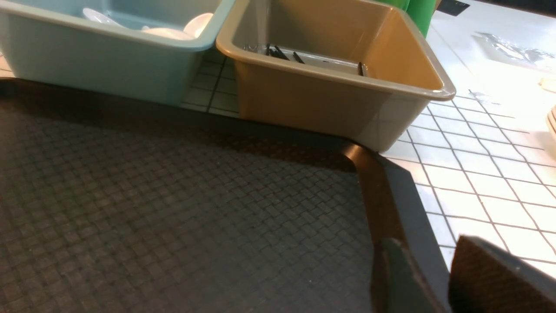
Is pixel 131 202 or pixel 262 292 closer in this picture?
pixel 262 292

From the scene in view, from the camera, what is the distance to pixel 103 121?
0.373m

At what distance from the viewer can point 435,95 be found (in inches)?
13.80

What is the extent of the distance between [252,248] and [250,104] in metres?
0.159

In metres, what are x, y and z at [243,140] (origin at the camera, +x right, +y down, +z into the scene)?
(-0.041, -0.023, 0.388)

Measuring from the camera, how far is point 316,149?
399 mm

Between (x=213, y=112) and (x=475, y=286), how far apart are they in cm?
35.5

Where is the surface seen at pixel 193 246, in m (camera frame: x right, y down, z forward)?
(-0.065, 0.058, 0.278)

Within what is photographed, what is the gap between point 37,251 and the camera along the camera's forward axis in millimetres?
252

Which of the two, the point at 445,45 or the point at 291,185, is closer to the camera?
the point at 291,185

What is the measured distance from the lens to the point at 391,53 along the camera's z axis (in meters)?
0.527

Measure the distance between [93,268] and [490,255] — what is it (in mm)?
236

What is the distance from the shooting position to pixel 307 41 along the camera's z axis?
1.970ft

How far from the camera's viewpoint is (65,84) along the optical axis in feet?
1.282

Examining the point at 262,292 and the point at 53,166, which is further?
the point at 53,166

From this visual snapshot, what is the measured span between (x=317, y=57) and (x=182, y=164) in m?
0.341

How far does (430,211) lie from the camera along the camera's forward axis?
0.362m

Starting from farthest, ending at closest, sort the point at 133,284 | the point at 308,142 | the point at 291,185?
1. the point at 308,142
2. the point at 291,185
3. the point at 133,284

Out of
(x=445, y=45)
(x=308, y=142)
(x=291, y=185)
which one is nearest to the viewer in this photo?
(x=291, y=185)

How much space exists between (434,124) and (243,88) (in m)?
0.259

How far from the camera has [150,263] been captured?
26.1 centimetres

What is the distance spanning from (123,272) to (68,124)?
0.581 ft

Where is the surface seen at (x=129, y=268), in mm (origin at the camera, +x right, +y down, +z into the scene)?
(-101, 68, 255)
